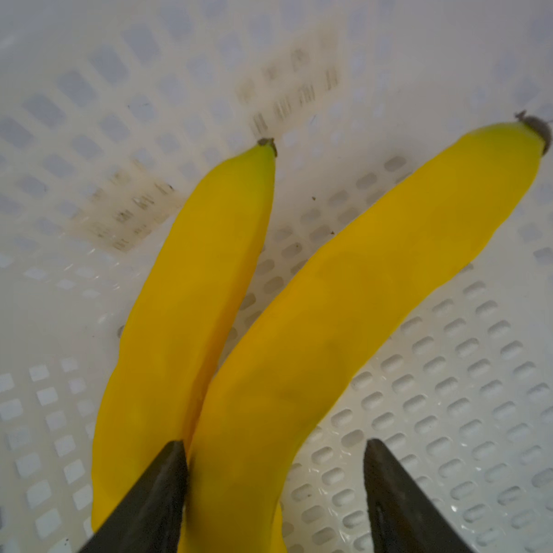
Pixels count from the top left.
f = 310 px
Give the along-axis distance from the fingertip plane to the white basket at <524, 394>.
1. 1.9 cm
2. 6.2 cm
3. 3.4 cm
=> 3. 3.4 cm
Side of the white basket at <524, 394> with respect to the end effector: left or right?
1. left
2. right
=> 2. right
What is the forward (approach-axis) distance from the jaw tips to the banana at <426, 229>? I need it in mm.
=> 19 mm
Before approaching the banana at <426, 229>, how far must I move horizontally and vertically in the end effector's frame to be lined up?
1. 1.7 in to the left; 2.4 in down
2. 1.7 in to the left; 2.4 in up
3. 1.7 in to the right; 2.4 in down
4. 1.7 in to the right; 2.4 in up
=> 4. 1.7 in to the right; 2.4 in up
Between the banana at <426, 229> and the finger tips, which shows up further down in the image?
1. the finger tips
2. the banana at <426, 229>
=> 1. the finger tips
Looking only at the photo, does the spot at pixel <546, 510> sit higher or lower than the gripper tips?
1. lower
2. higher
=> 1. lower
